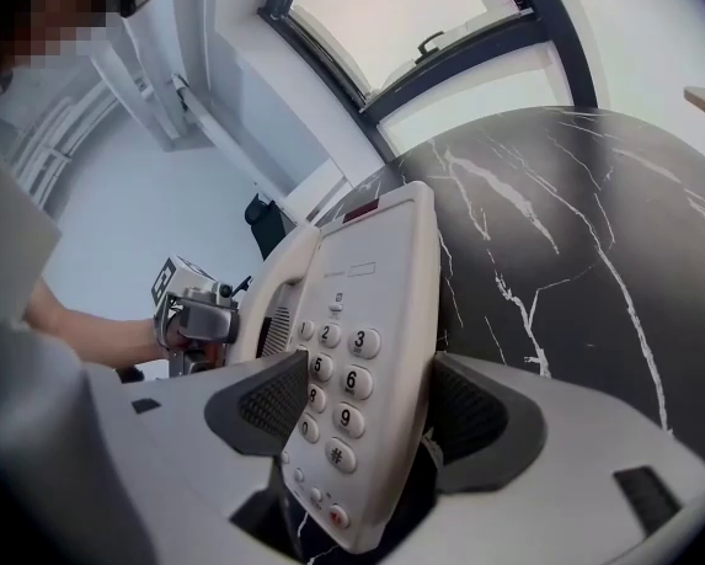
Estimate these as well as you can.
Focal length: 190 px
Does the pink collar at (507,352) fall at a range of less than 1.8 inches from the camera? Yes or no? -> Not in this picture.
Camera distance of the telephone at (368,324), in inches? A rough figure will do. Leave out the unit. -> 4
